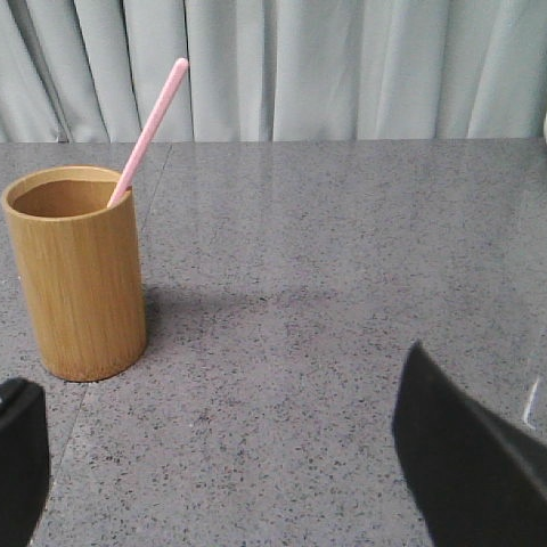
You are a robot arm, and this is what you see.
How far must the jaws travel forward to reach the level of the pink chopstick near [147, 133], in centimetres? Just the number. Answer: 24.6
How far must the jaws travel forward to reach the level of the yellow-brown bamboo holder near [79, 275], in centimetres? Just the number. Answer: 22.5
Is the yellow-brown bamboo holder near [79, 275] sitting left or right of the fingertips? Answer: left
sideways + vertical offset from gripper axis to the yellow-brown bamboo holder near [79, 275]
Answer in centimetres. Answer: left by 8.4, down by 6.0
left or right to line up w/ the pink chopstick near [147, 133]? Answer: left
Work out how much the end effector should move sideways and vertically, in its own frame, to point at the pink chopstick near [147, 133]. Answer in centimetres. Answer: left by 4.0, up by 2.3
